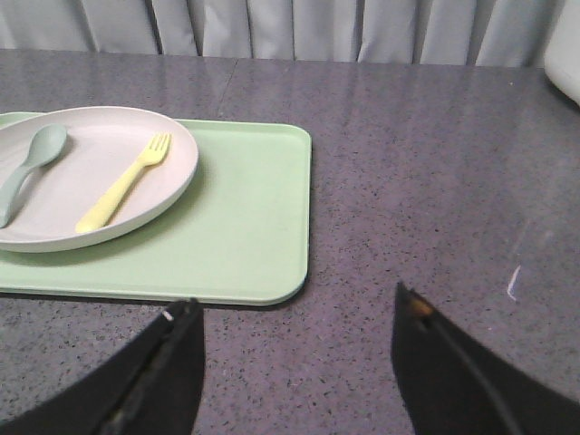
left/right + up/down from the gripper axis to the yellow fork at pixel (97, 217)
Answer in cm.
left by 17.2 cm and down by 7.6 cm
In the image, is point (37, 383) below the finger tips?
yes
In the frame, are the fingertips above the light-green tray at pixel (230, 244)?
no
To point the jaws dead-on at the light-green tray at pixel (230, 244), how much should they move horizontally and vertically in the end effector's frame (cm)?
left by 5.3 cm and down by 9.1 cm
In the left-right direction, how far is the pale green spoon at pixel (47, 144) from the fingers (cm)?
left by 25.5 cm
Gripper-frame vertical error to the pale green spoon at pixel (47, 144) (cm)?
down by 3.2 cm
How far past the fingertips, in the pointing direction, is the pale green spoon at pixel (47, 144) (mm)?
~361 mm
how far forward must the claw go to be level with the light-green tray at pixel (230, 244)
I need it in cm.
~24.4 cm
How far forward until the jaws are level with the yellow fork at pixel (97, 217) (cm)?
~26.7 cm
